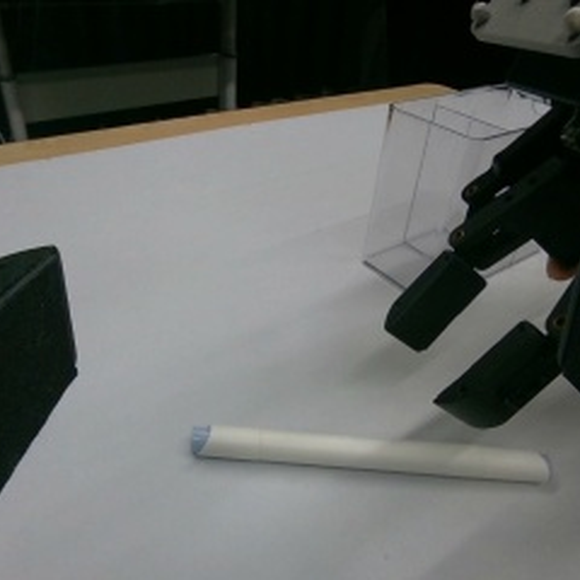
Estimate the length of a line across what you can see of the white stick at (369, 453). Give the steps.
Actual span ~ 14.8 cm
Edges: (191, 439), (550, 468)
Span in pixels = sqrt((550 - 191)**2 + (468 - 439)**2) = 360 px
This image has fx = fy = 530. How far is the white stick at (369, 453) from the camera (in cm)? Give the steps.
Depth = focal length * actual span / span in pixels = 530 * 14.8 / 360 = 21.8 cm
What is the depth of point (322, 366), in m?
0.27
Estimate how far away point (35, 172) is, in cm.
42.8
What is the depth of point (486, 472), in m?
0.21
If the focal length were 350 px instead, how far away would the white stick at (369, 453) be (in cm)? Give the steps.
Depth = focal length * actual span / span in pixels = 350 * 14.8 / 360 = 14.4 cm
